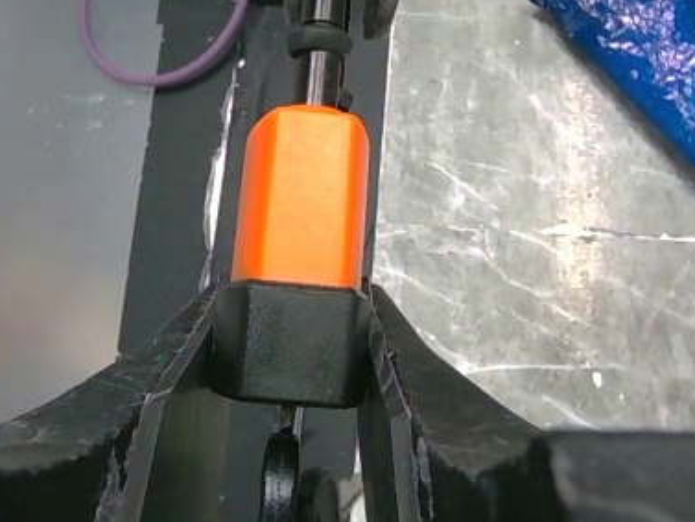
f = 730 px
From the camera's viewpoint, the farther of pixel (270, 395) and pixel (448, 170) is pixel (448, 170).
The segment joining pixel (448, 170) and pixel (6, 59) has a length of 329 millimeters.
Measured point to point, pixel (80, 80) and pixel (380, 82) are 212 millimeters apart.
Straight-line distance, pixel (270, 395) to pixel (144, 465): 30 millimeters.
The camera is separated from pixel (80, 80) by 496 millimeters.
